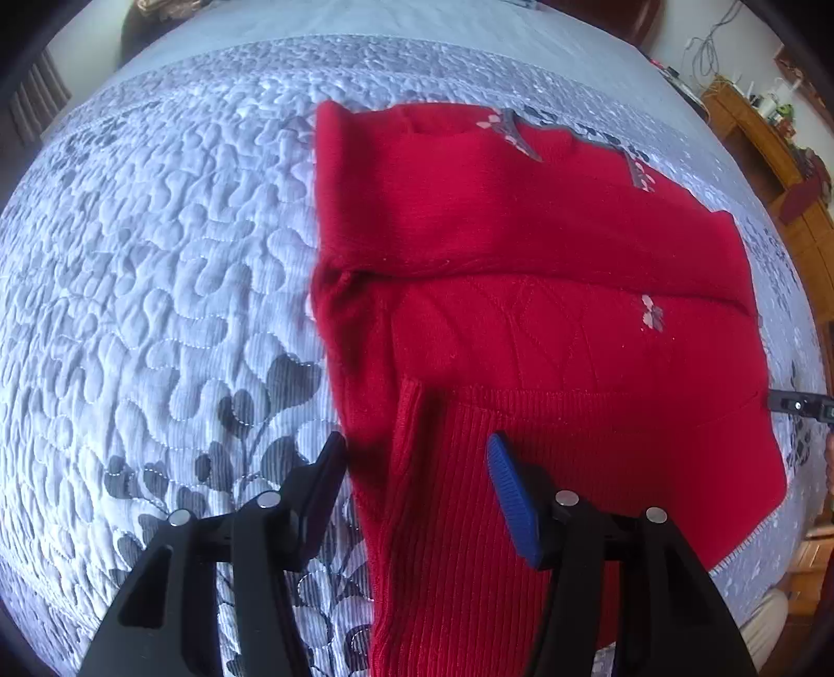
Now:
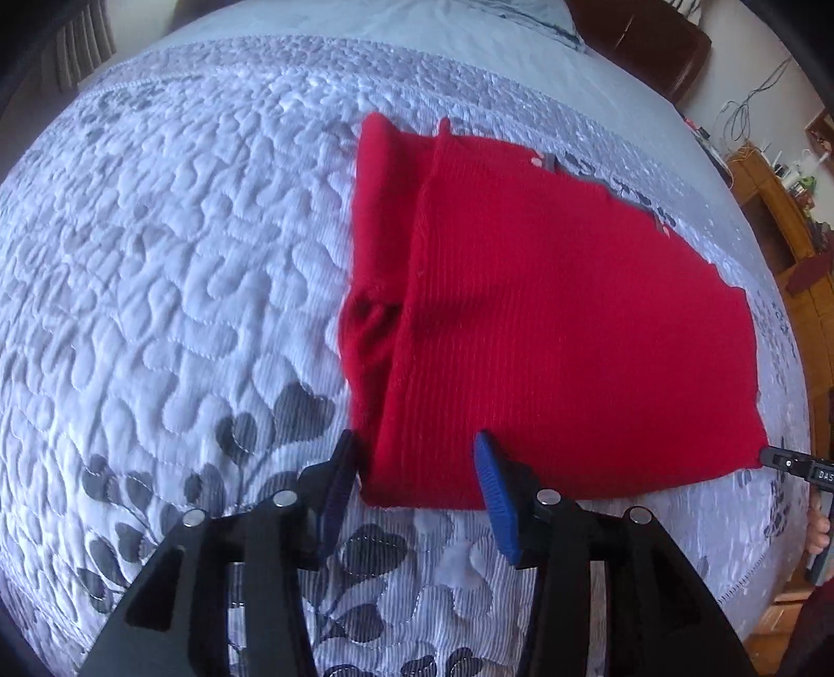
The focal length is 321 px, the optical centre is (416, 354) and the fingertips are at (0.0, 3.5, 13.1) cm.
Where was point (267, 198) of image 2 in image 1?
[237, 199]
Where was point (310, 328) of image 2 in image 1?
[291, 305]
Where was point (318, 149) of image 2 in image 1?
[278, 146]
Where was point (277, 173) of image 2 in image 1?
[243, 175]
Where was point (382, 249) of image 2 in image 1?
[346, 221]
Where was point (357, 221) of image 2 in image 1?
[320, 201]
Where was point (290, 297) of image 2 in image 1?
[270, 281]
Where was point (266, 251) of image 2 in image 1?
[243, 245]
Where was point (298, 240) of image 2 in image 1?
[271, 230]
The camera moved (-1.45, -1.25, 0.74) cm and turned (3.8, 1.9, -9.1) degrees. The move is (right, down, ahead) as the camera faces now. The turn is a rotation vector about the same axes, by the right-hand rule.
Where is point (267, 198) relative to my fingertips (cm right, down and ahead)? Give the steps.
Same point in image 1: (237, 199)
Lens distortion: too large to triangulate
Depth ≈ 15.7 cm
Right of the camera ≈ -8.7 cm
Down from the camera ≈ -9.2 cm
Offset = (right, down, depth) − fingertips = (-8.7, -9.2, 15.7) − (0.0, 3.5, 13.1) = (-8.7, -12.7, 2.6) cm
Between the fingers? no
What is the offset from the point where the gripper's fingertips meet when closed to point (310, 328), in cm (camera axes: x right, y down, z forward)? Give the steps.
Same point in image 1: (291, 305)
Lens distortion: too large to triangulate
Depth ≈ 13.8 cm
Right of the camera ≈ -4.8 cm
Down from the camera ≈ -1.2 cm
Offset = (right, down, depth) − fingertips = (-4.8, -1.2, 13.8) − (0.0, 3.5, 13.1) = (-4.8, -4.7, 0.7) cm
Between the fingers? no
